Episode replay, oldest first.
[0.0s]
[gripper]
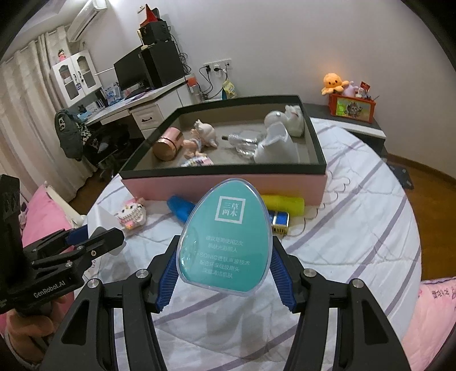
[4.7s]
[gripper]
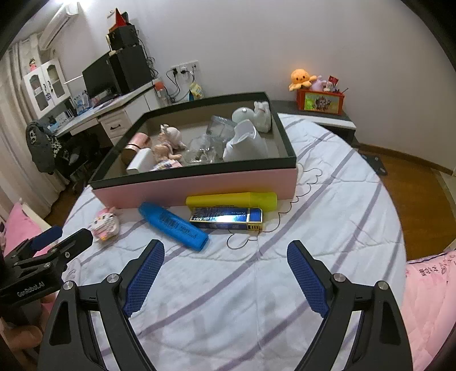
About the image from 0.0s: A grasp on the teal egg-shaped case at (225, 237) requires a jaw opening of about five centimetres.
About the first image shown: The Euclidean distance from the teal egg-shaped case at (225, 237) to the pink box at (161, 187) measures sixteen centimetres.
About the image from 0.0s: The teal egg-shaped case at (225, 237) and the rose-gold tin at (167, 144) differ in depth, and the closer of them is the teal egg-shaped case.
